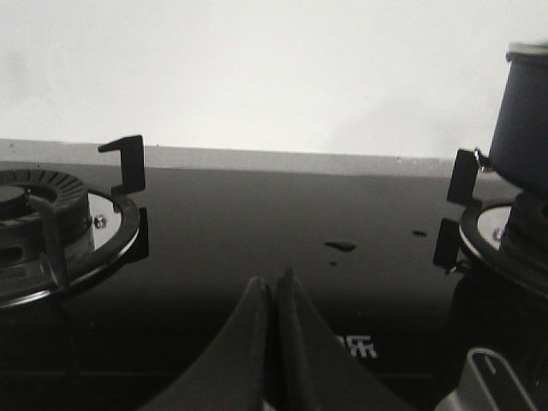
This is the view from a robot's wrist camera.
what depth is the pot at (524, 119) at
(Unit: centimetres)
28.0 cm
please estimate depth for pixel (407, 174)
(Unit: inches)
20.1 in
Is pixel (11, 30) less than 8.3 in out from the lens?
no
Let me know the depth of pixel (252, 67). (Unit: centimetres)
52.2 cm
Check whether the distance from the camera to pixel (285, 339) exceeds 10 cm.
no
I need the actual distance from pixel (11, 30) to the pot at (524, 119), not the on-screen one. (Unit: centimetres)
53.0 cm
